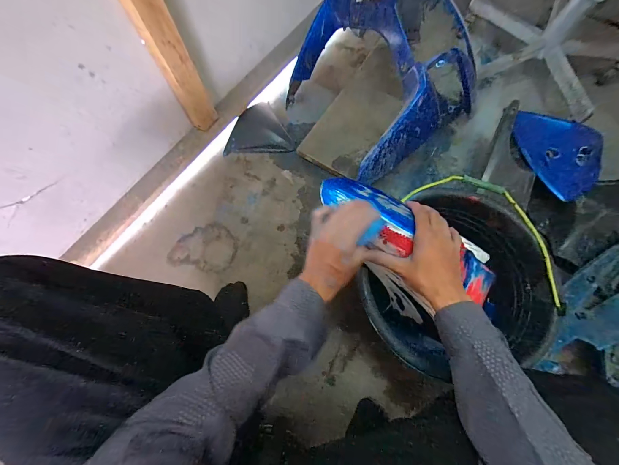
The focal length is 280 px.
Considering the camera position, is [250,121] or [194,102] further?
[250,121]

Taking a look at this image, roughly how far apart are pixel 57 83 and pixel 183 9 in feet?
0.937

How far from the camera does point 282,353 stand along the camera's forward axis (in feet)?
1.206

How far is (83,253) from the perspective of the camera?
66.7cm

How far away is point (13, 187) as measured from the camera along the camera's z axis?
1.613 ft

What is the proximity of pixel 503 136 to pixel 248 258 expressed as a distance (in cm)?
70.8

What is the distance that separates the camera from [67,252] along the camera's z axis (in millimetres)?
661

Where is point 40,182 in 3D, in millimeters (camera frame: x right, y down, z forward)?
(-507, -94, 529)

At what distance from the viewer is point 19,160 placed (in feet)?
1.547

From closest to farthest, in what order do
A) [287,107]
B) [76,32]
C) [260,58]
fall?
1. [76,32]
2. [260,58]
3. [287,107]

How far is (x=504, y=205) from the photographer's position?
0.522m

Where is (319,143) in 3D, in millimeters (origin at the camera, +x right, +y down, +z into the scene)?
(32, -277, 873)

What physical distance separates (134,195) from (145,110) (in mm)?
205

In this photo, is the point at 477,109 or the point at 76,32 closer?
the point at 76,32

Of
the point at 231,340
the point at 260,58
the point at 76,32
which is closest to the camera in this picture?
the point at 231,340

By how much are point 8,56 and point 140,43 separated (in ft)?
0.765

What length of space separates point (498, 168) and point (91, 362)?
889 millimetres

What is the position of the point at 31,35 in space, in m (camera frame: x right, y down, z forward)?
(-0.415, -0.293, 0.419)

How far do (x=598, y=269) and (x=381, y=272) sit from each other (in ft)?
1.910

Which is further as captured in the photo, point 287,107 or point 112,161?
point 287,107

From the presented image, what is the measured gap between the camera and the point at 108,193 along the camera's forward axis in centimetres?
68.3

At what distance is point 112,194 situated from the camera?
69.2 cm

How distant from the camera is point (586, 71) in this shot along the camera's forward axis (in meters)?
0.903
